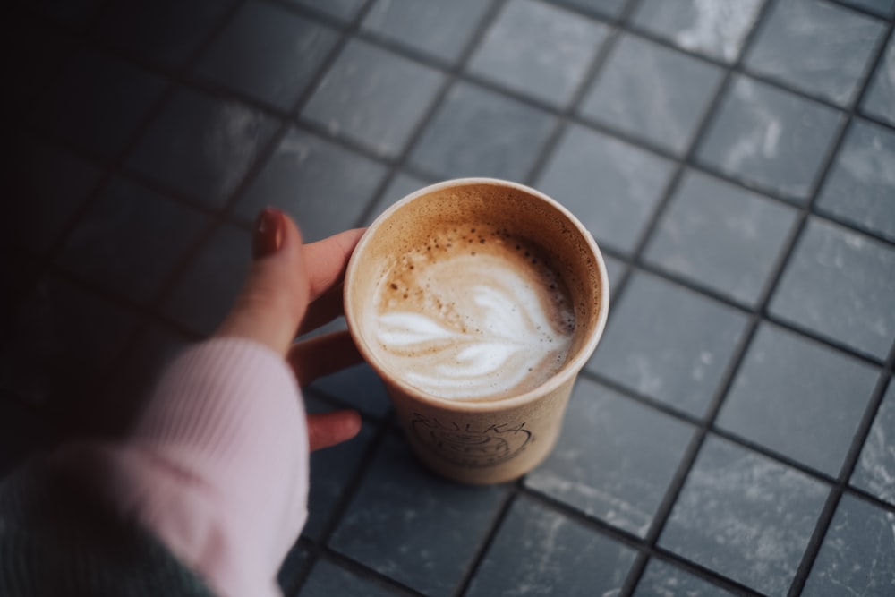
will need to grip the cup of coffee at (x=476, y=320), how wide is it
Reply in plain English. It's about 8 centimetres across.
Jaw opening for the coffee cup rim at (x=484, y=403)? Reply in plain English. Around 8 centimetres, I'd say.
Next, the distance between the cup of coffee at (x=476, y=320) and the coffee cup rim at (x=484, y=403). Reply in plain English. Best guess: 4 centimetres.
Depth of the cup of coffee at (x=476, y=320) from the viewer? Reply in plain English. Around 38 centimetres.
